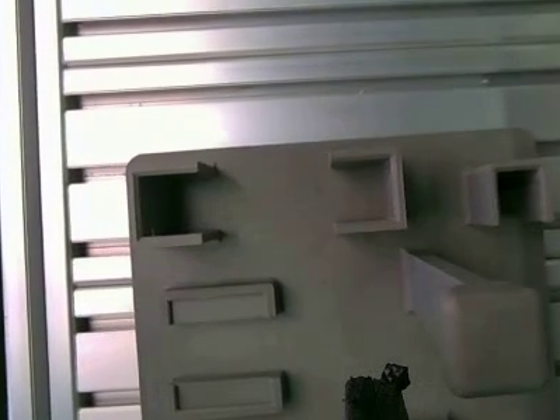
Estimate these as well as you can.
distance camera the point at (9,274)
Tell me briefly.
31.4 centimeters, roughly.
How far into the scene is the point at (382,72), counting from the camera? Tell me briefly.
Around 29.4 centimeters.
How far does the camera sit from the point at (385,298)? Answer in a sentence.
The camera is 29.0 centimeters from the point at (385,298).
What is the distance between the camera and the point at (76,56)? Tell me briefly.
Looks like 31.0 centimeters.
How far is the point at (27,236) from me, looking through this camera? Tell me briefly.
Estimated at 31.4 centimeters.
